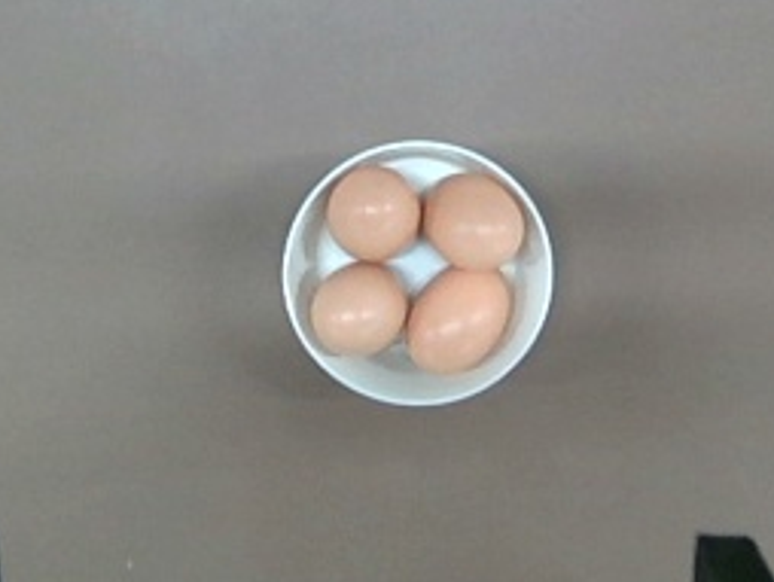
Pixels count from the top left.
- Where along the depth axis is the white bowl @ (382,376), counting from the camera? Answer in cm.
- 53.1 centimeters
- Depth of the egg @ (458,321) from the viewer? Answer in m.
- 0.519 meters
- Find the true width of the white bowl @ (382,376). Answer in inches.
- 4.7 inches
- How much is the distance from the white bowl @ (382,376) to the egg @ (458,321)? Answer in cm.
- 4.5 centimeters
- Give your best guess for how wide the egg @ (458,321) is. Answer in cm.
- 4.4 centimeters
